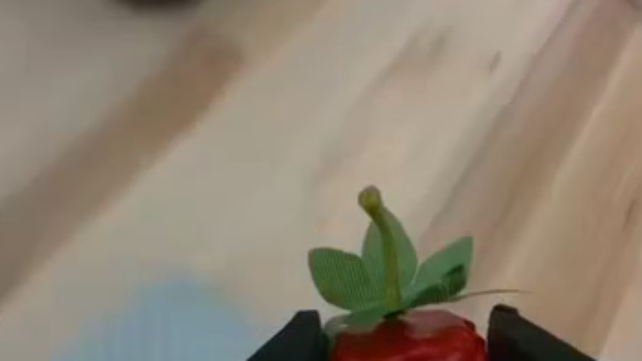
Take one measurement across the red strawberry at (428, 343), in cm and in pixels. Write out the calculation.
True size: about 2.5 cm
Endpoints: (333, 352), (483, 339)
Apparent size = sqrt((483 - 333)^2 + (352 - 339)^2) = 151 px
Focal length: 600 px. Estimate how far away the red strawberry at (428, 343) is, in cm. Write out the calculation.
Distance = focal length * true size / apparent size = 600 * 2.5 / 151 = 9.9 cm
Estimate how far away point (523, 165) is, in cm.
25.0
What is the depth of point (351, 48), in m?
0.263
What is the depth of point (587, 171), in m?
0.256
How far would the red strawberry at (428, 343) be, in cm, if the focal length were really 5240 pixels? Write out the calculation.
Distance = focal length * true size / apparent size = 5240 * 2.5 / 151 = 86.8 cm
